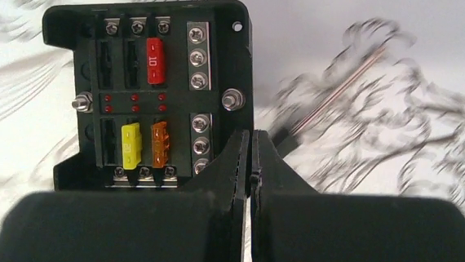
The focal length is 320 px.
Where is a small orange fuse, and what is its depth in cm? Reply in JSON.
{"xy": [159, 133], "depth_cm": 14.9}
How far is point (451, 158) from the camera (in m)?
0.188
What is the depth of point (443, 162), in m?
0.189
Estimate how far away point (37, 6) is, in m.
0.204
